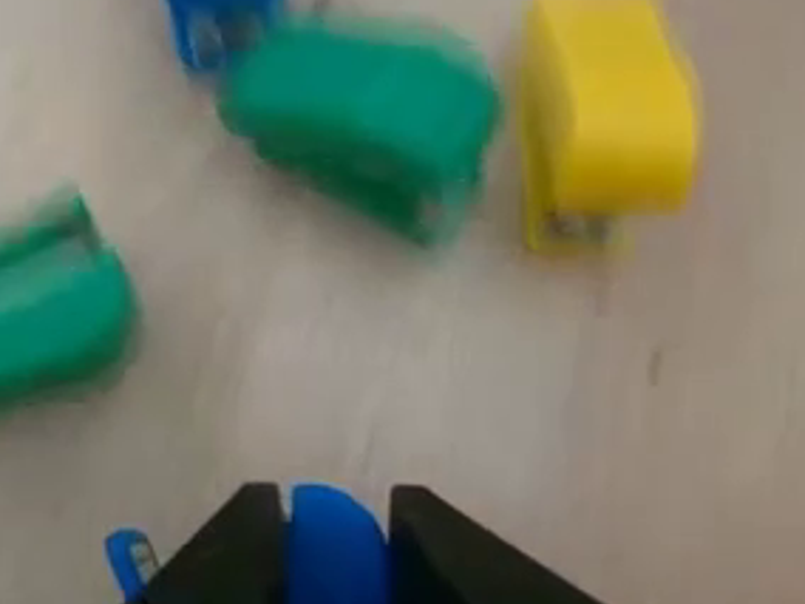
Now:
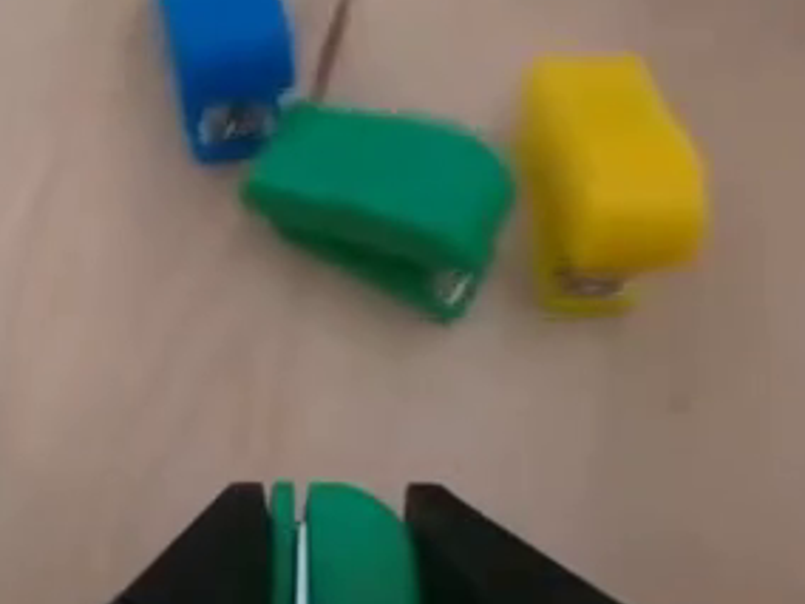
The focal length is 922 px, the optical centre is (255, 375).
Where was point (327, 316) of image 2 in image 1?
[305, 240]
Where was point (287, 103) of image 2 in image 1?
[279, 15]
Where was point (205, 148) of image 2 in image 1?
[193, 57]
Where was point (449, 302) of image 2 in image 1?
[431, 231]
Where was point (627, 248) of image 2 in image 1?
[613, 188]
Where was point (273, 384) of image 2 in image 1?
[243, 305]
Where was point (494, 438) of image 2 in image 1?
[463, 376]
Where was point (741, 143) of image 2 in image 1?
[756, 92]
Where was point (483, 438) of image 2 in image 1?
[452, 375]
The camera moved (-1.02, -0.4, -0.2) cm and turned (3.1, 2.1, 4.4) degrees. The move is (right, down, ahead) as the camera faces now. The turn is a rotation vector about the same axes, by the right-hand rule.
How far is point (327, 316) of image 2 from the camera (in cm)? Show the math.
Same point in image 1: (305, 240)
Lens distortion: small
With the camera's turn undone = (305, 240) rotated by (-3.1, -2.1, -4.4) degrees = (262, 289)
Shift in x = 262 - 327 = -65 px
Pixels from centre = 262 - 255 = 7 px
Depth = (focal length · move right - pixels from centre · move ahead) / shift = (922 · (-1.02) - 7 · (-0.2)) / (-65) = (-940.44 - (-1.4)) / (-65) = -939.04 / (-65) = 14.4 cm
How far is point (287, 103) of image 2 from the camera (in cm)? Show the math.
Same point in image 1: (279, 15)
Lens distortion: small
With the camera's turn undone = (279, 15) rotated by (-3.1, -2.1, -4.4) degrees = (220, 72)
Shift in x = 220 - 287 = -67 px
Pixels from centre = 220 - 255 = -35 px
Depth = (focal length · move right - pixels from centre · move ahead) / shift = (922 · (-1.02) - (-35) · (-0.2)) / (-67) = (-940.44 - 7) / (-67) = -947.44 / (-67) = 14.1 cm
